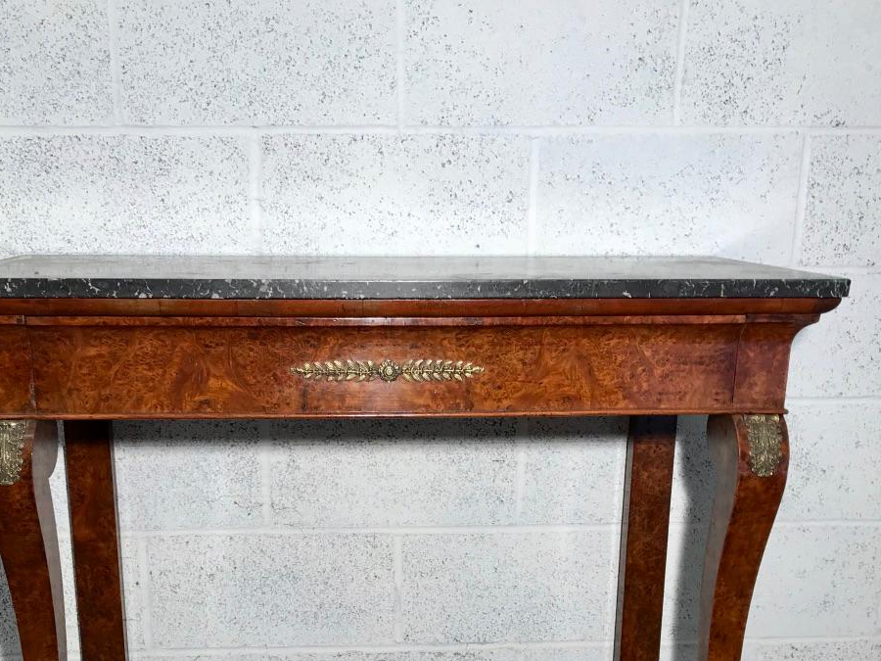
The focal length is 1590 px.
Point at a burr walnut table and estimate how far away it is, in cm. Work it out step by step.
Pixel: (421, 375)
Edges: (0, 543), (771, 523)
Span in pixels = √((771 - 0)² + (543 - 523)²) = 771 px
Physical span ≈ 99.7 cm
Depth = focal length · physical span / span in pixels = 1590 · 99.7 / 771 = 205.6 cm
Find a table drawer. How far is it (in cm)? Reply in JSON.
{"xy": [382, 367], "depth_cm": 194.0}
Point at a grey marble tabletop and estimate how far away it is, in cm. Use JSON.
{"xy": [363, 276], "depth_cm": 193.3}
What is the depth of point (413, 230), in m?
2.365
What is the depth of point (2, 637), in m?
2.524
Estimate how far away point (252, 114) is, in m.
2.313
